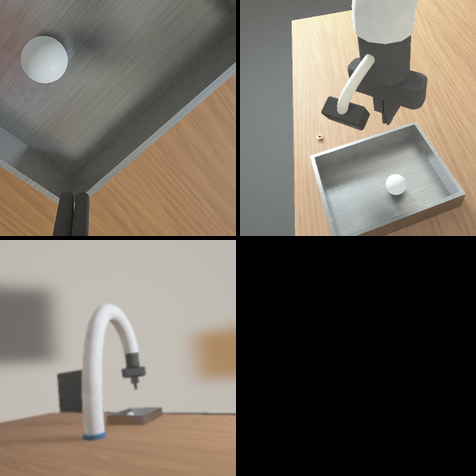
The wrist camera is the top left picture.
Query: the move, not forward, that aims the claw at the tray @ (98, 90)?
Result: 1.2 centimetres right, 1.0 centimetres up.
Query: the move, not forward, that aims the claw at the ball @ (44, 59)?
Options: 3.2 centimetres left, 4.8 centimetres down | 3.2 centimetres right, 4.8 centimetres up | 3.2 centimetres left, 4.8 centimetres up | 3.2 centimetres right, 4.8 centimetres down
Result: 3.2 centimetres left, 4.8 centimetres up
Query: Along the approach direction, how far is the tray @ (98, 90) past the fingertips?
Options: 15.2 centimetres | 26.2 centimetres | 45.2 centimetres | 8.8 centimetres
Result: 15.2 centimetres
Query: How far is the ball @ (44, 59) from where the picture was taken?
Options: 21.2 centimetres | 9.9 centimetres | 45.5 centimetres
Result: 21.2 centimetres
